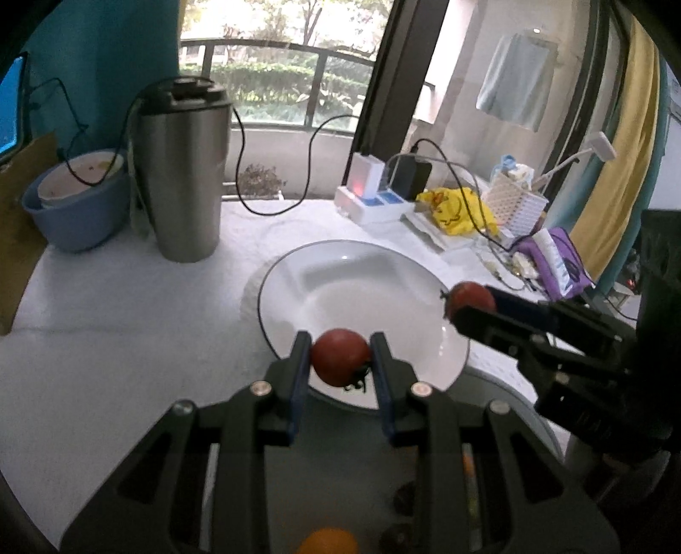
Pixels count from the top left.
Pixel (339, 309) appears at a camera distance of 23 centimeters.
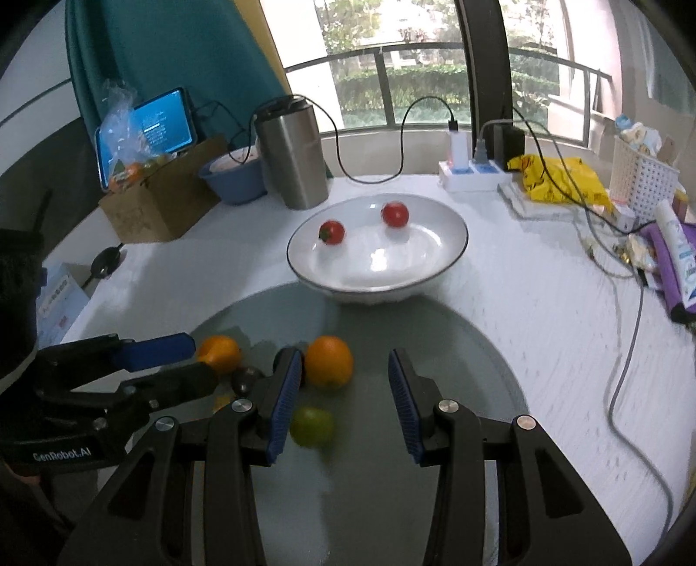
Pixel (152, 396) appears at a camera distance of 9 centimeters.
